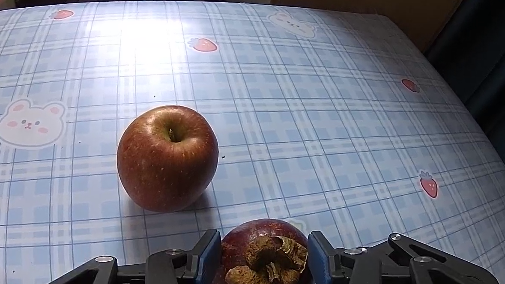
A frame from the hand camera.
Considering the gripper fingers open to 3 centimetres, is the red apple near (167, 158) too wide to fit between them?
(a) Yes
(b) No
a
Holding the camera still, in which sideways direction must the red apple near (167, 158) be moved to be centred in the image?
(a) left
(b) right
b
